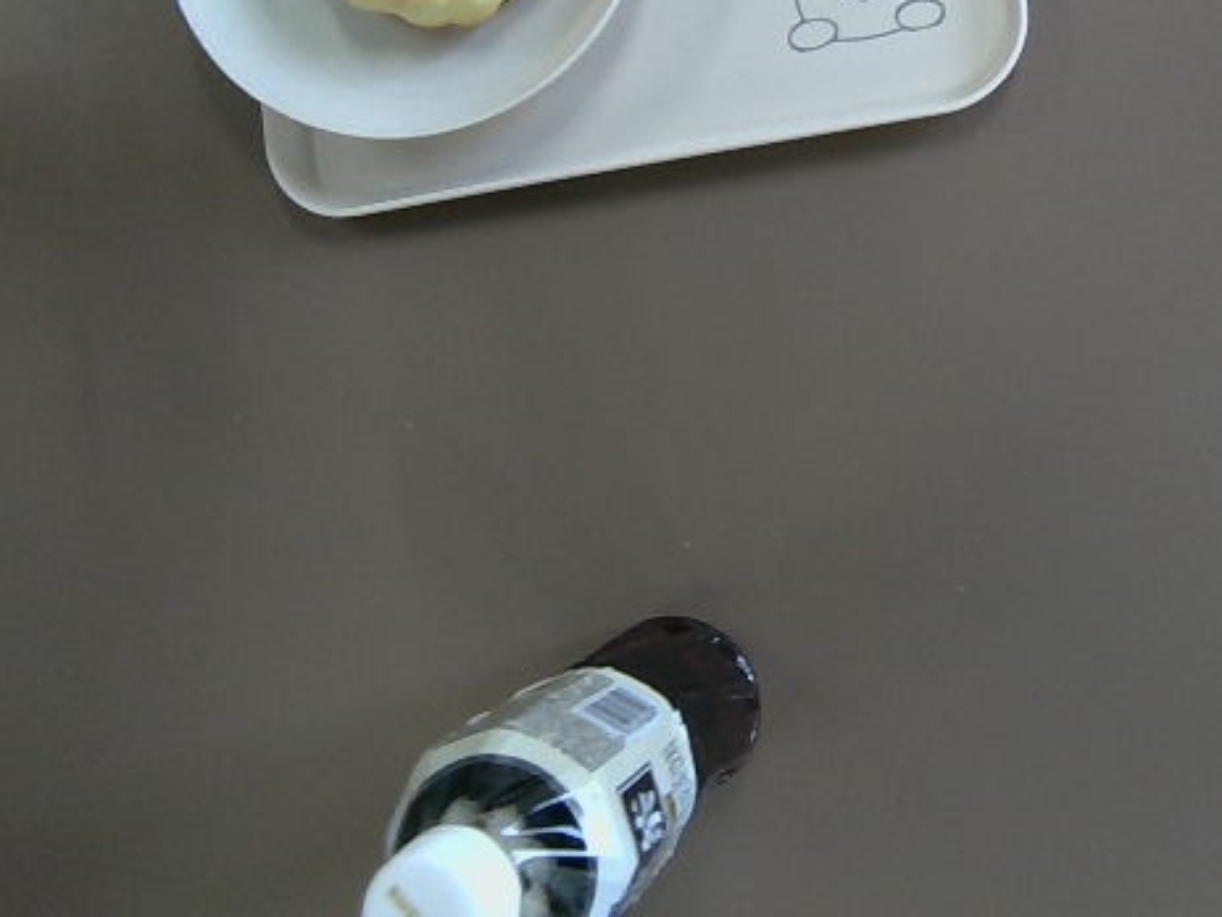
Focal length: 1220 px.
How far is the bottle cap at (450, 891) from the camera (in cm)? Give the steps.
Actual size ≈ 3.2 cm
Endpoints: (367, 891), (520, 891)
Size in the image = 520 - 367 = 153 px
Distance = focal length · actual size / size in the image = 1220 · 3.2 / 153 = 25.5 cm
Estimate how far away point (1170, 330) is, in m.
0.44
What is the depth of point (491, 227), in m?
0.49
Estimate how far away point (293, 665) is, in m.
0.49
